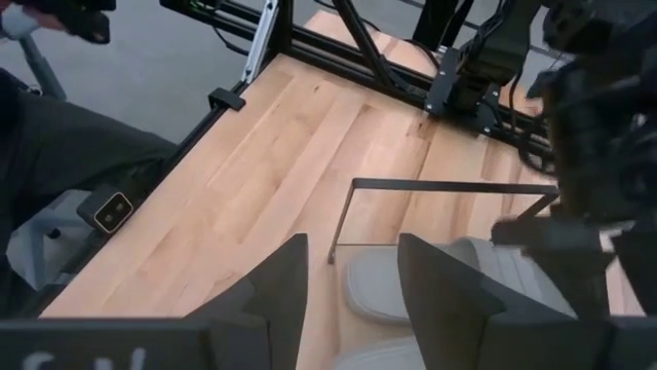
Operator: Quick sanity check: the spot at (142, 269) more than 100 centimeters out from the camera?
A. No
B. Yes
Robot: A.
Operator: Quick sanity check: the spot at (561, 103) more than 10 centimeters out from the camera?
A. No
B. Yes
Robot: B.
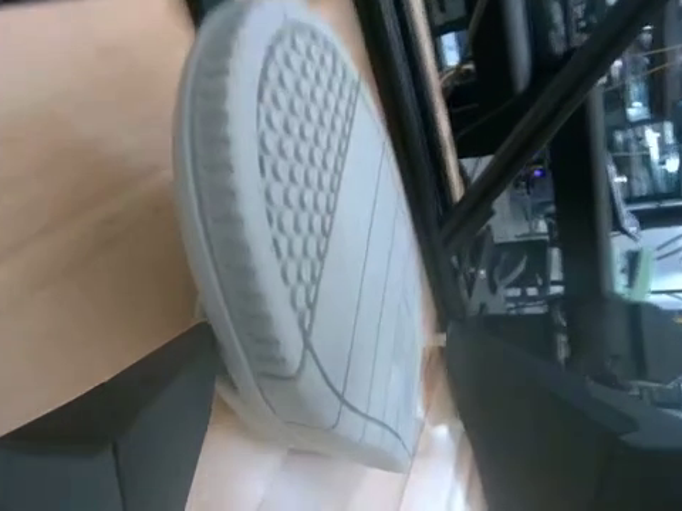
Operator: Quick sanity check: the spot at (678, 339) more than 60 centimeters out from the camera?
A. No
B. Yes
Robot: A.
Operator: Quick sanity check: the spot at (615, 324) more than 24 centimeters out from the camera?
A. No
B. Yes
Robot: B.
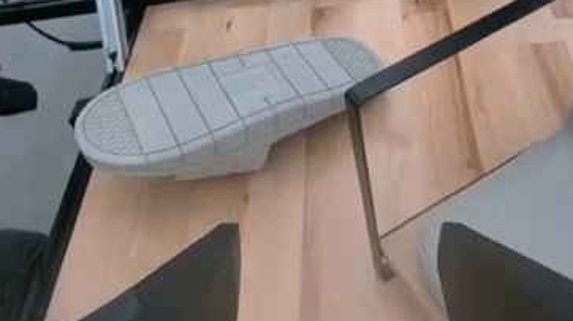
Operator: Quick sanity check: the spot at (125, 152) more than 30 centimeters out from the camera?
A. No
B. Yes
Robot: B.
Operator: Quick sanity check: the spot at (296, 168) more than 20 centimeters out from the camera?
A. Yes
B. No
Robot: A.
